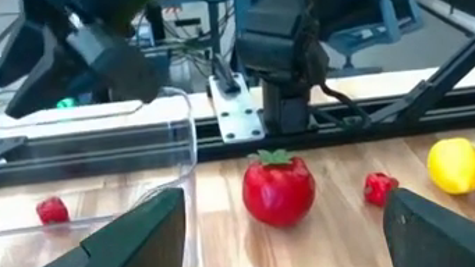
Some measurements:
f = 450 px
[request] Which should be considered closer to the gripper's fingertips, the red toy fruit at (279,180) or the small red fruit at (53,212)?
[reply] the red toy fruit
[request] In the wrist camera's frame, what's the left/right, up/down and forward/back translation from the red toy fruit at (279,180) to the lemon at (456,163)? Roughly is fine.
[reply] right by 171 mm, up by 12 mm, forward by 33 mm
